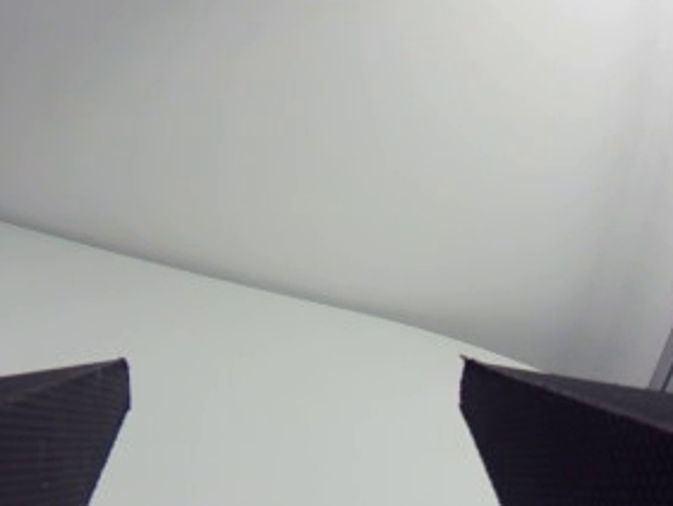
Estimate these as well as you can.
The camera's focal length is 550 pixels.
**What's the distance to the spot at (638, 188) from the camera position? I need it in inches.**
About 31.4 in from the camera.

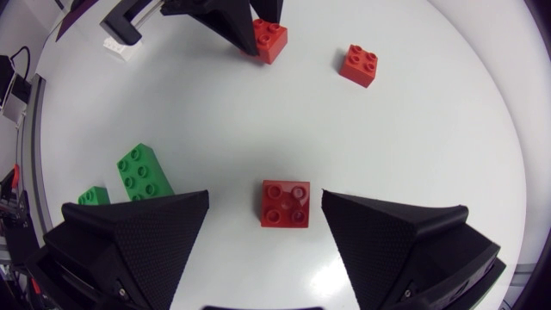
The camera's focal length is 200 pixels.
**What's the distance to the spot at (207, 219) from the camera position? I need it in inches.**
About 5.4 in from the camera.

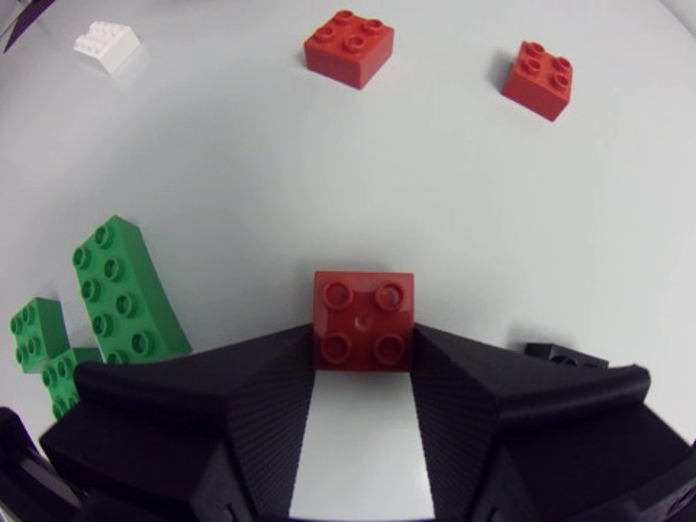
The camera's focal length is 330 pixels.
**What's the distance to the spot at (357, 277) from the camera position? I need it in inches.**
About 4.2 in from the camera.

